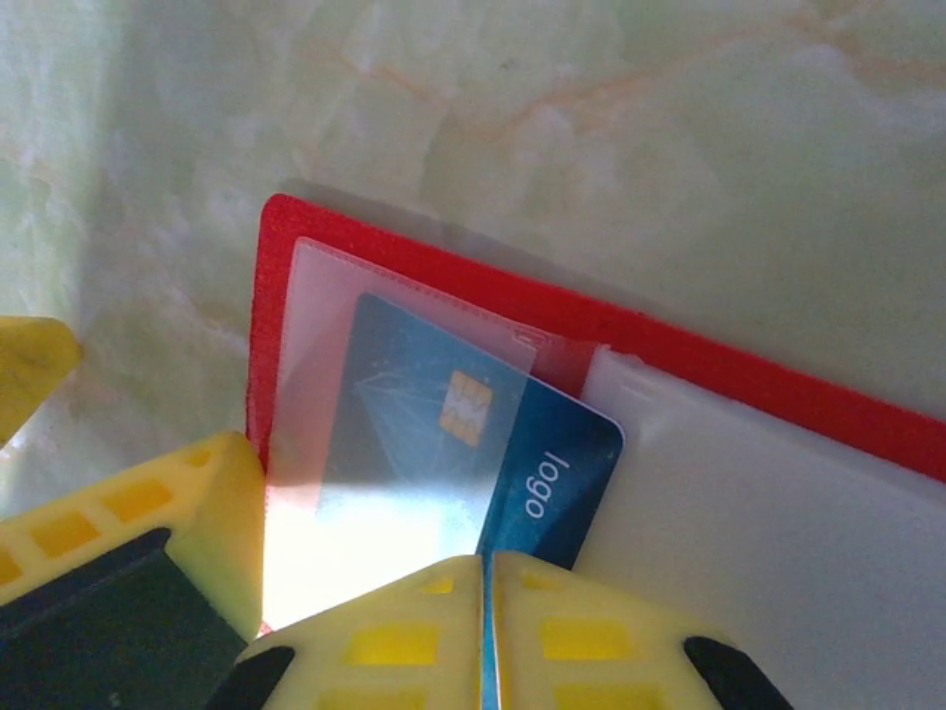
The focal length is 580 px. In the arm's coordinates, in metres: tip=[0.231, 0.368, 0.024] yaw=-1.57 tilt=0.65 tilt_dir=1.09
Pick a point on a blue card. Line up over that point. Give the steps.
Blue card: pixel (550, 462)
Going straight down, the gripper lands at: (512, 561)
Error right in the picture ≈ 0.008 m
Error up in the picture ≈ 0.019 m
Picture right, in the arm's axes = (cos(yaw), sin(yaw)) = (cos(-1.57), sin(-1.57)) = (0.001, -1.000)
Picture up, in the arm's axes = (-sin(yaw), cos(yaw)) = (1.000, 0.001)
Move = error right · picture right + error up · picture up = 0.008 · (0.001, -1.000) + 0.019 · (1.000, 0.001) = (0.019, -0.008) m
New position = tip + move = (0.231, 0.368) + (0.019, -0.008) = (0.250, 0.360) m
Length of the move = √(0.019² + (-0.008)²) = 0.021 m
Lined up already (within 0.02 m)? 0.021 ≥ 0.02, so no
